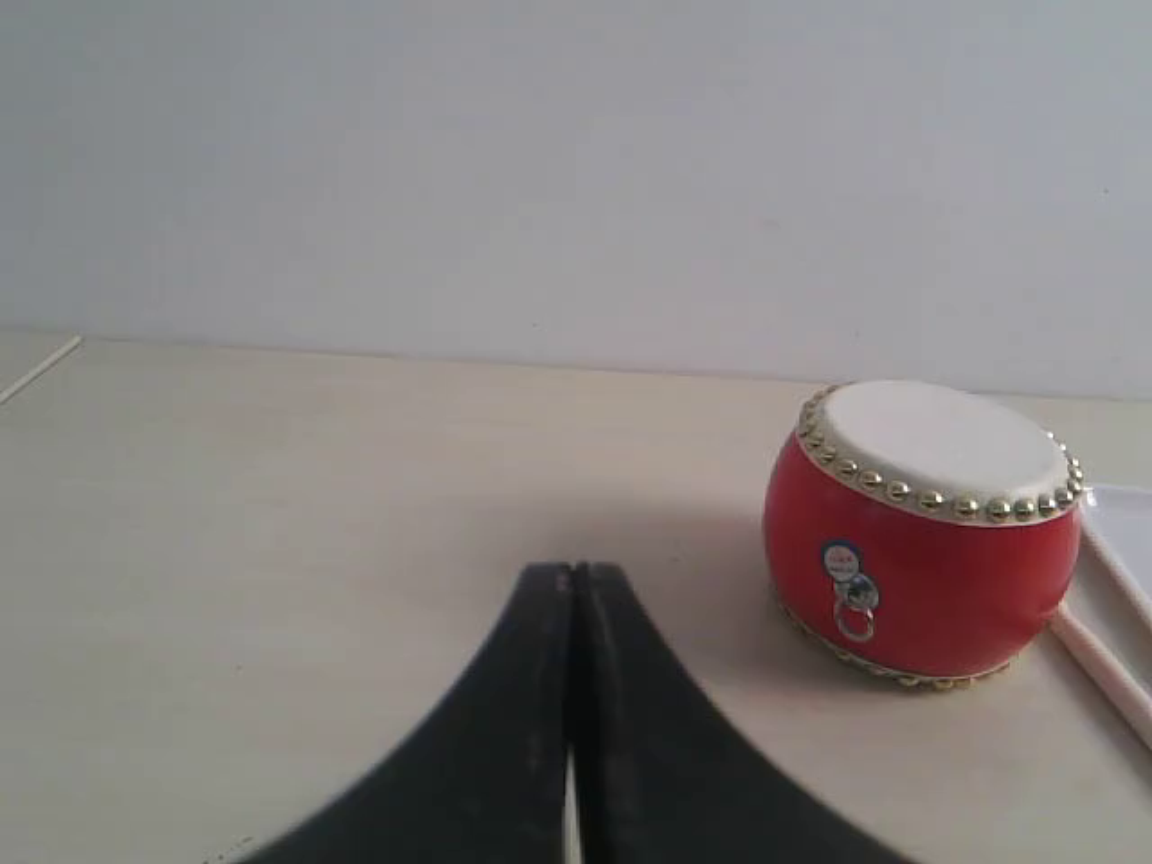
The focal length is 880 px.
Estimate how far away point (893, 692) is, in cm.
40.5
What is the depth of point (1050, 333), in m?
0.683
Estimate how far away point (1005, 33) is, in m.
0.579
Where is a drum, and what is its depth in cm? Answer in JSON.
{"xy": [918, 533], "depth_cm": 36.6}
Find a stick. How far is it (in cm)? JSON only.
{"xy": [1102, 672], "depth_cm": 42.2}
